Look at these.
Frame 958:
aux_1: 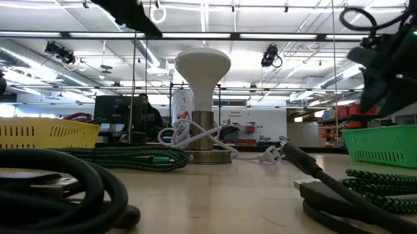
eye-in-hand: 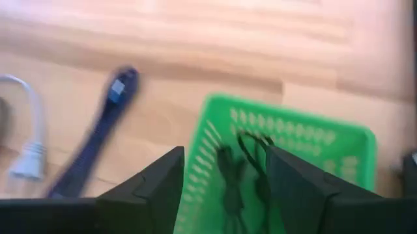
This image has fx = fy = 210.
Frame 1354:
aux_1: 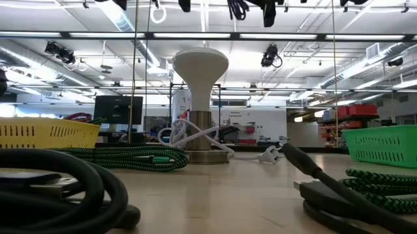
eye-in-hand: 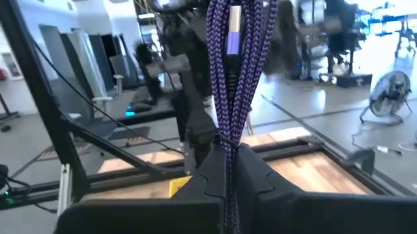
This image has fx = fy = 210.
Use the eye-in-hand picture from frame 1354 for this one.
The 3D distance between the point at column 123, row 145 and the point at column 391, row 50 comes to 561 centimeters.
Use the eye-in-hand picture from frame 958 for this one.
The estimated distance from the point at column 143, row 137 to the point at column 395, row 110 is 25 centimeters.
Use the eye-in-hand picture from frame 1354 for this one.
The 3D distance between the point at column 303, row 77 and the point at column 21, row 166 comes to 541 centimeters.
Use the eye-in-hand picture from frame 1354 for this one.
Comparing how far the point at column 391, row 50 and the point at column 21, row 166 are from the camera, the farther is the point at column 391, row 50.
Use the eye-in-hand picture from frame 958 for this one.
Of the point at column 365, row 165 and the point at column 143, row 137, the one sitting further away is the point at column 143, row 137.
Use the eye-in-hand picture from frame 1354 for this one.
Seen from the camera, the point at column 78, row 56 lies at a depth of 396 centimeters.
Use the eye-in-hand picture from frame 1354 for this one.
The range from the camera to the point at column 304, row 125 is 283 centimeters.
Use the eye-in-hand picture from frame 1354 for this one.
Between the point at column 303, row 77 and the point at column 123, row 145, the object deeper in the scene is the point at column 303, row 77.
